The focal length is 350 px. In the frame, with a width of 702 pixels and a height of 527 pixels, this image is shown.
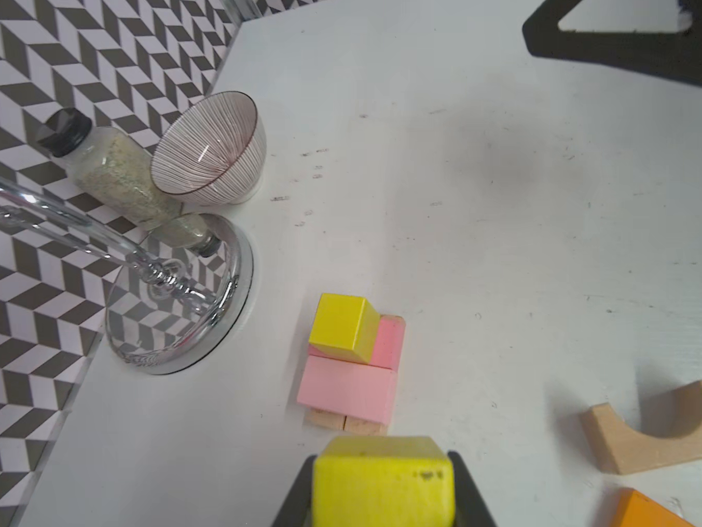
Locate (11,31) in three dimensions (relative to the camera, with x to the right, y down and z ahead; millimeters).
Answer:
(-300, -191, 337)

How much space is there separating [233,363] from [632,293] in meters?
0.289

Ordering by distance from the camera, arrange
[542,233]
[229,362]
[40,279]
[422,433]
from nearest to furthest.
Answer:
[422,433] < [542,233] < [229,362] < [40,279]

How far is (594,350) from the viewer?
19.7 cm

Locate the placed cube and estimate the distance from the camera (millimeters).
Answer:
(345, 326), 200 millimeters

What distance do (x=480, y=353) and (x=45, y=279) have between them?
1.331ft

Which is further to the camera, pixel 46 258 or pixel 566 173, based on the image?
pixel 46 258

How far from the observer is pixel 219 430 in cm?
26.8

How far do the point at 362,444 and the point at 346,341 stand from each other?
0.114 m

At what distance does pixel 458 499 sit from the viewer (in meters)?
0.071

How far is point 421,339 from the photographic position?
0.240 m

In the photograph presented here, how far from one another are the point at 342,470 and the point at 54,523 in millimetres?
354

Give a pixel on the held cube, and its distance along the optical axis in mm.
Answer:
(381, 494), 70 mm

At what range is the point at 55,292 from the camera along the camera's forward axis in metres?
0.363

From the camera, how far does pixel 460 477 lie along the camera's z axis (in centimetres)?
7.5

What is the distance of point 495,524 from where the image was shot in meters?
0.062

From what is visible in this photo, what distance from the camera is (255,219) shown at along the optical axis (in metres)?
0.354

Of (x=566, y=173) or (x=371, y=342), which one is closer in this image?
(x=371, y=342)

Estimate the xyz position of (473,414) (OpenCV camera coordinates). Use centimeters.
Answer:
(7.6, 8.7, 20.8)
